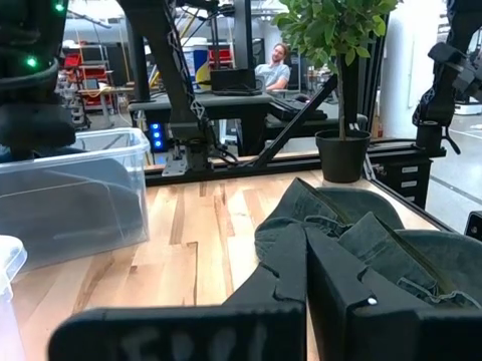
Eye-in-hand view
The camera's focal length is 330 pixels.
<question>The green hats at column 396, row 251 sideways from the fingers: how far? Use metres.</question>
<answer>0.121 m right.</answer>
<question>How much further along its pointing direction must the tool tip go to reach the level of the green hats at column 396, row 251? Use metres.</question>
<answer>0.219 m.</answer>
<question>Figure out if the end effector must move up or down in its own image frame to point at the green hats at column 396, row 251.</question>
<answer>Down.</answer>
